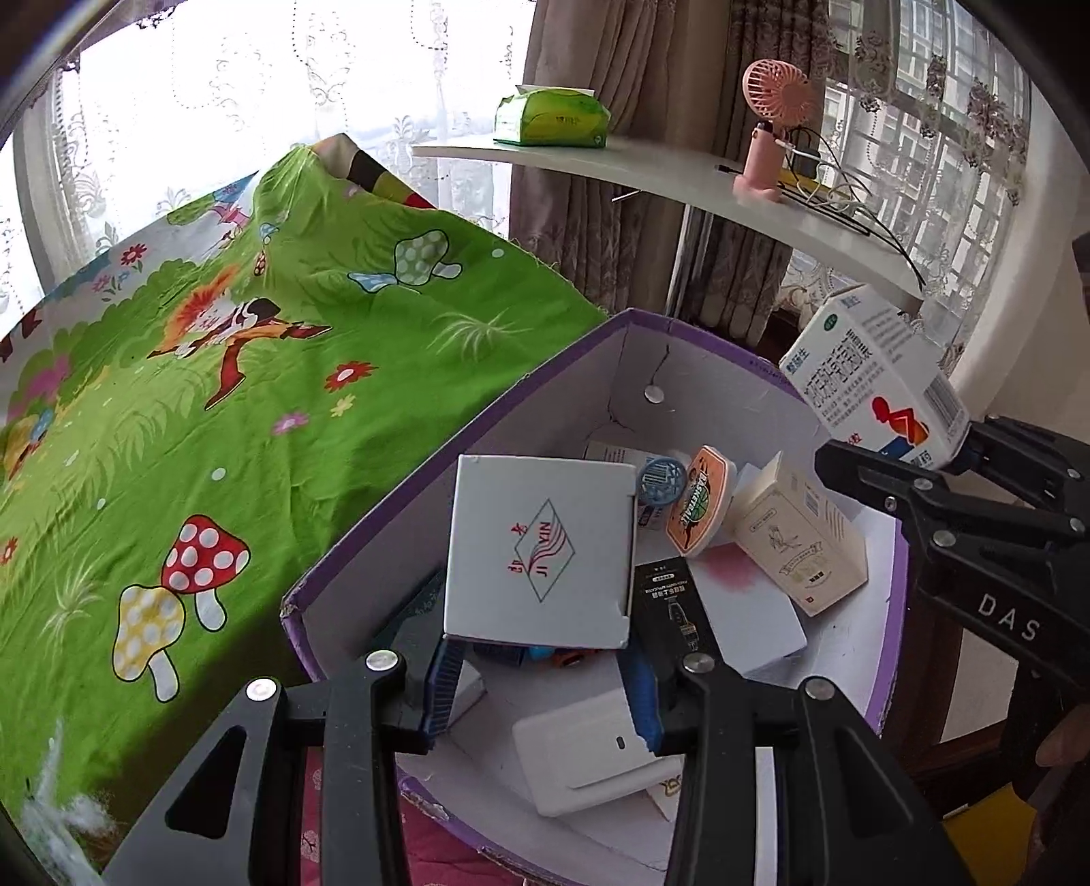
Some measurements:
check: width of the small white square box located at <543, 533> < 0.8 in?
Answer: no
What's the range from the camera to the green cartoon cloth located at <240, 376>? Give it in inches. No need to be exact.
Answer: 10 in
